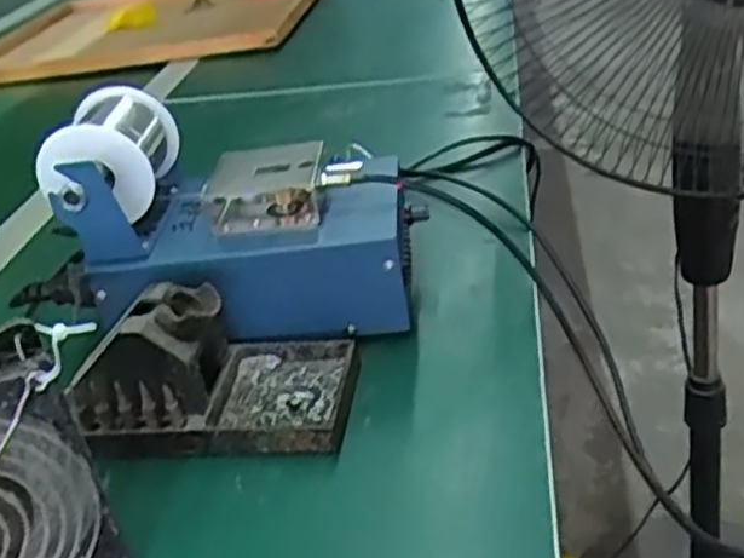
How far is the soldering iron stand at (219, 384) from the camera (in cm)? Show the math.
Edges: (76, 375), (358, 373)
True size ≈ 14.9 cm
Apparent size = sqrt((358 - 76)^2 + (375 - 373)^2) = 282 px
Focal length ≈ 860 px
Depth = focal length * true size / apparent size = 860 * 14.9 / 282 = 45.4 cm
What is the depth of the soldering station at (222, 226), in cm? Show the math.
Edges: (38, 187), (428, 216)
True size ≈ 23.7 cm
Apparent size = sqrt((428 - 38)^2 + (216 - 187)^2) = 391 px
Depth = focal length * true size / apparent size = 860 * 23.7 / 391 = 52.1 cm
